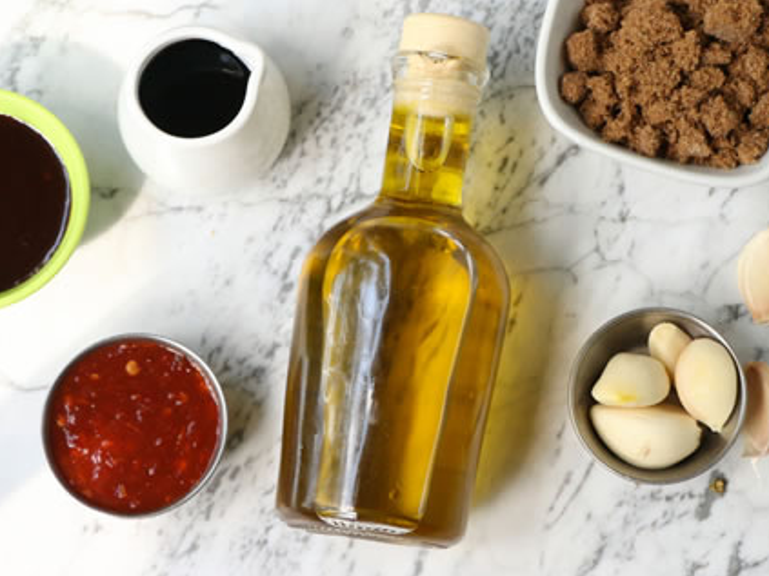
**For my lab report, what is the width of the glass oil bottle?**
0.060 m.

**how long the glass oil bottle is?**
0.152 m.

